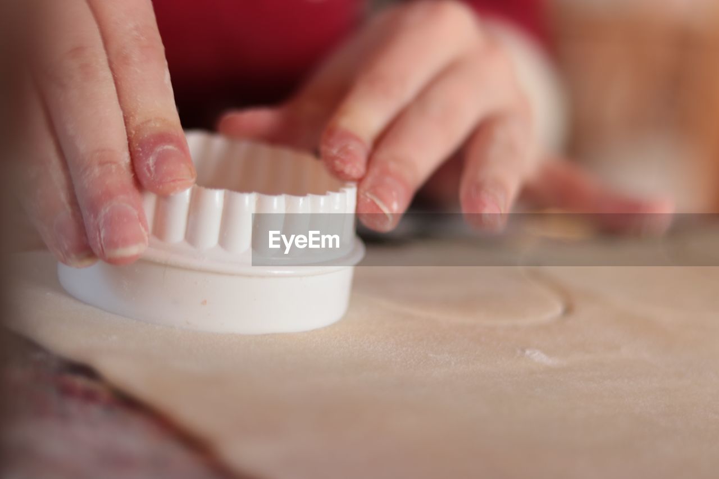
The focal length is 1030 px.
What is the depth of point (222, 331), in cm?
24.7
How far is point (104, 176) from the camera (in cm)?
23.2
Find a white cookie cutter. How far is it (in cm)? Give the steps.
Position in the image: (222, 248)
Opposite edges: (73, 296), (354, 207)
Span in the image = √((354 - 73)² + (296 - 207)²) = 295 px
Physical span ≈ 7.0 cm
Distance from the camera = focal length × physical span / span in the image = 1030 × 7.0 / 295 = 24.4 cm
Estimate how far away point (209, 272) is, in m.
0.24
